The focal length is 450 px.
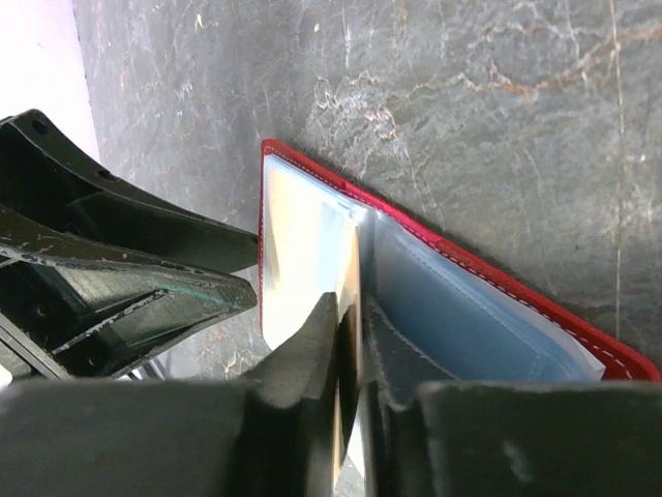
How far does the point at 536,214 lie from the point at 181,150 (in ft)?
0.901

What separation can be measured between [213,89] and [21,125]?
0.092 meters

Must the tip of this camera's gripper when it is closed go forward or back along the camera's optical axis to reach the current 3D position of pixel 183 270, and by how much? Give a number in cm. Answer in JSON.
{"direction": "forward", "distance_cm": 3.1}

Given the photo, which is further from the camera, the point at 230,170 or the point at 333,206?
the point at 230,170

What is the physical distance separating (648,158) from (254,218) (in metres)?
0.180

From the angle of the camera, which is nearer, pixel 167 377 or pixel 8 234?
pixel 8 234

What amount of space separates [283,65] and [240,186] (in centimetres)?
7.7

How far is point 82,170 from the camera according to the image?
8.12 inches

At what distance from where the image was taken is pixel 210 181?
0.277 metres

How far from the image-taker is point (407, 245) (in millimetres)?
125

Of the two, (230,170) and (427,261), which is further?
(230,170)

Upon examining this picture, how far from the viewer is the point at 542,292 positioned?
0.099m

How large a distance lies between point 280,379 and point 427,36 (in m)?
0.092

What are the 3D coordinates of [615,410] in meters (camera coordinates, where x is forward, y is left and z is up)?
(0.032, -0.021, -0.012)

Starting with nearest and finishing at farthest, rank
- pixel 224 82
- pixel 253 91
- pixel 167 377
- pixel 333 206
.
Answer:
pixel 333 206, pixel 253 91, pixel 224 82, pixel 167 377

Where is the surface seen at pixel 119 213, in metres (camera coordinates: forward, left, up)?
(0.209, 0.097, 0.016)

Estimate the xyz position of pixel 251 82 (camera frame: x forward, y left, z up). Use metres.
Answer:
(0.205, 0.036, 0.076)

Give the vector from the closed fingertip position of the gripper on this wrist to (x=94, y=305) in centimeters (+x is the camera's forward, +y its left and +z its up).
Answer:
(3.5, 10.1, -0.6)

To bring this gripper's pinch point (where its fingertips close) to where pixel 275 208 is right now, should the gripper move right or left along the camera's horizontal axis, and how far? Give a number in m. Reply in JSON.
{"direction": "left", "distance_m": 0.028}

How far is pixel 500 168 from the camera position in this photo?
103 millimetres

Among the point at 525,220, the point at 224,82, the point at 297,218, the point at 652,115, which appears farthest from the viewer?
the point at 224,82

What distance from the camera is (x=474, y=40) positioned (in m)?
0.103

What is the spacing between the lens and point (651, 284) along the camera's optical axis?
80 mm

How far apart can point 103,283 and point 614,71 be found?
178 millimetres

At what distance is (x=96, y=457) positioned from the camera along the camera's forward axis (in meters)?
0.032

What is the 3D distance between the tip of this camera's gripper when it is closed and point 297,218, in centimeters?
4.0

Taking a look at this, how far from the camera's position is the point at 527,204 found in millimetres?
99
